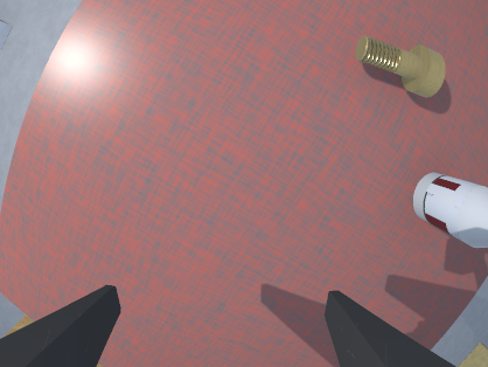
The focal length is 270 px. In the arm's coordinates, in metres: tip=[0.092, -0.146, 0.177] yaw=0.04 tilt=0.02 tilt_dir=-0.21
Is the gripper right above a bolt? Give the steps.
Bolt: at (405, 63)
Where the gripper would land: (226, 234)
Gap right in the picture ≈ 0.123 m
Gap up in the picture ≈ 0.129 m
Picture right, in the arm's axes = (cos(yaw), sin(yaw)) = (cos(0.04), sin(0.04)) = (0.999, 0.040)
Picture up, in the arm's axes = (-sin(yaw), cos(yaw)) = (-0.040, 0.999)
Move = gap right × picture right + gap up × picture up = 0.123 × (0.999, 0.040) + 0.129 × (-0.040, 0.999) = (0.118, 0.134) m
New position = tip + move = (0.092, -0.146) + (0.118, 0.134) = (0.210, -0.012) m
Length of the move = √(0.118² + 0.134²) = 0.179 m
Lined up (within 0.02 m)? 0.179 ≥ 0.02, so no
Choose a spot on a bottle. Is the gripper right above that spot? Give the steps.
Bottle: at (469, 213)
Where the gripper would land: (226, 234)
Gap right in the picture ≈ 0.157 m
Gap up in the picture ≈ 0.033 m
Picture right, in the arm's axes = (cos(yaw), sin(yaw)) = (cos(0.04), sin(0.04)) = (0.999, 0.040)
Picture up, in the arm's axes = (-sin(yaw), cos(yaw)) = (-0.040, 0.999)
Move = gap right × picture right + gap up × picture up = 0.157 × (0.999, 0.040) + 0.033 × (-0.040, 0.999) = (0.156, 0.039) m
New position = tip + move = (0.092, -0.146) + (0.156, 0.039) = (0.248, -0.107) m
Length of the move = √(0.156² + 0.039²) = 0.161 m
Lined up (within 0.02 m)? 0.161 ≥ 0.02, so no
